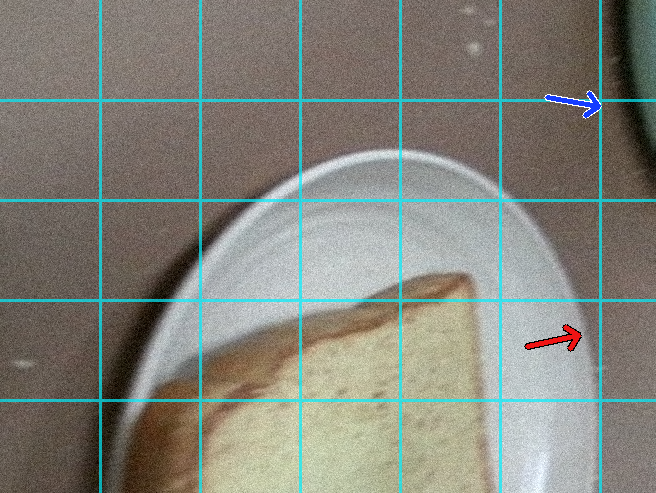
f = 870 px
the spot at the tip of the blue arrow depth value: 15.2 inches
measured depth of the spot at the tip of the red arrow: 12.7 inches
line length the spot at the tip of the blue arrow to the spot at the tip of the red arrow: 4.6 inches
